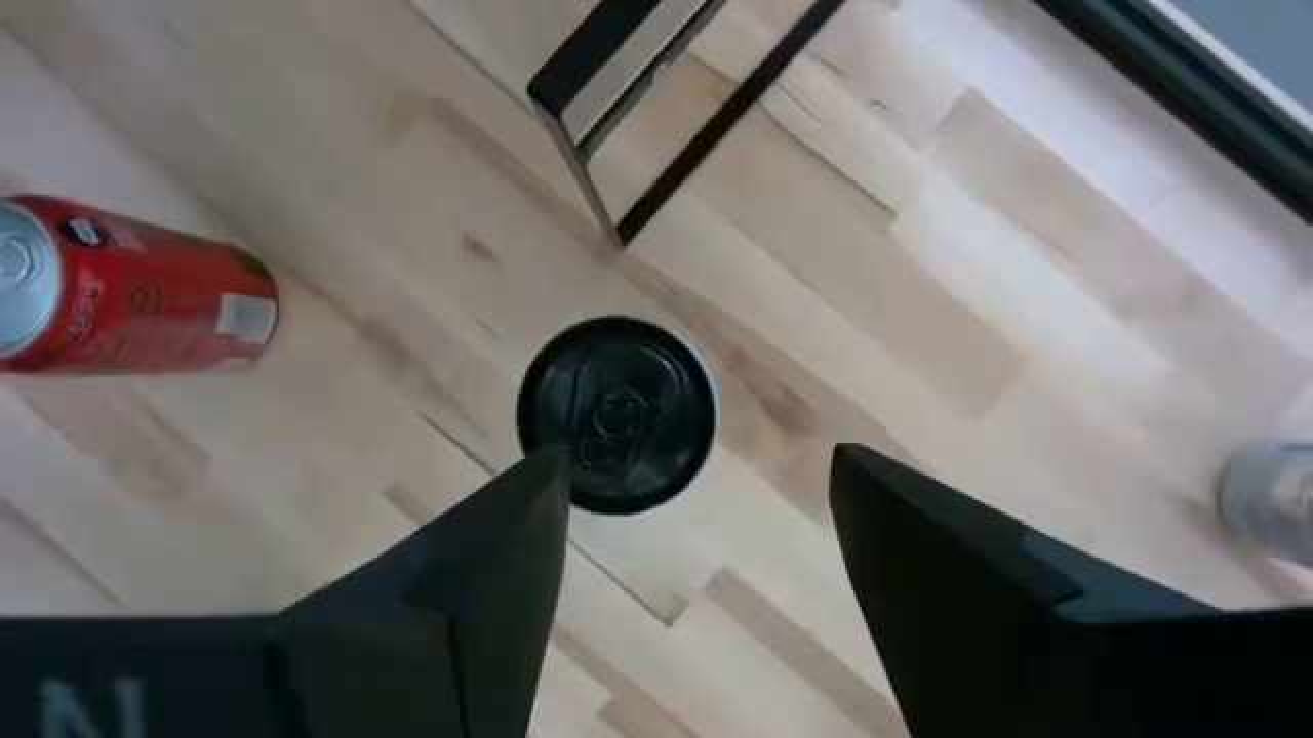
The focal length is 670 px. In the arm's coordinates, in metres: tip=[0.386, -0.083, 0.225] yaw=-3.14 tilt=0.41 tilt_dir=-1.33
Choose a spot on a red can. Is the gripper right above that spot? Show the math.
Red can: at (124, 288)
Going straight down, the gripper lands at: (718, 441)
Offset right in the picture: about -0.213 m
Offset up in the picture: about 0.049 m
Picture right, in the arm's axes = (cos(yaw), sin(yaw)) = (cos(-3.14), sin(-3.14)) = (-1.000, -0.002)
Picture up, in the arm's axes = (-sin(yaw), cos(yaw)) = (0.002, -1.000)
Move = offset right * picture right + offset up * picture up = -0.213 * (-1.000, -0.002) + 0.049 * (0.002, -1.000) = (0.213, -0.049) m
New position = tip + move = (0.386, -0.083) + (0.213, -0.049) = (0.599, -0.132) m
Length of the move = sqrt(0.213^2 + (-0.049)^2) = 0.219 m
Lined up (within 0.02 m)? 0.219 >= 0.02, so no
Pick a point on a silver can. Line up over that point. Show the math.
Silver can: at (1268, 499)
Going straight down, the gripper lands at: (718, 441)
Offset right in the picture: about 0.247 m
Offset up in the picture: about -0.034 m
Picture right, in the arm's axes = (cos(yaw), sin(yaw)) = (cos(-3.14), sin(-3.14)) = (-1.000, -0.002)
Picture up, in the arm's axes = (-sin(yaw), cos(yaw)) = (0.002, -1.000)
Move = offset right * picture right + offset up * picture up = 0.247 * (-1.000, -0.002) + (-0.034) * (0.002, -1.000) = (-0.247, 0.034) m
New position = tip + move = (0.386, -0.083) + (-0.247, 0.034) = (0.139, -0.049) m
Length of the move = sqrt((-0.247)^2 + 0.034^2) = 0.249 m
Already lined up (within 0.02 m)? 0.249 >= 0.02, so no
